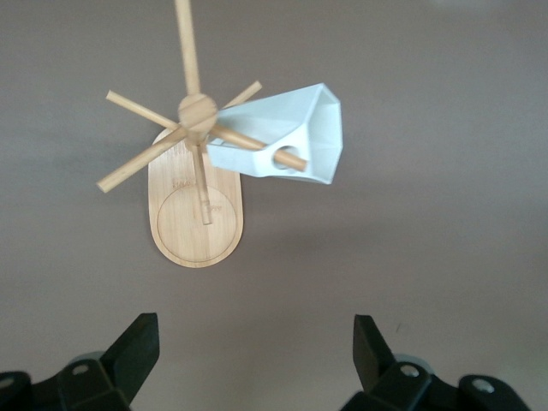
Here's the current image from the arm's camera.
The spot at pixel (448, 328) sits 66 cm from the camera.
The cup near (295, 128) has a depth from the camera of 25 cm.
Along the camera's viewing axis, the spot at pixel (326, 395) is 60 cm out.
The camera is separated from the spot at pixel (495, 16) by 60 cm.
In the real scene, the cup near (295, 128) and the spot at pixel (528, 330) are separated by 78 cm, point to point.
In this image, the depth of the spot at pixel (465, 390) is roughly 10 cm.
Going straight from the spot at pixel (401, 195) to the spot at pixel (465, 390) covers 53 cm.
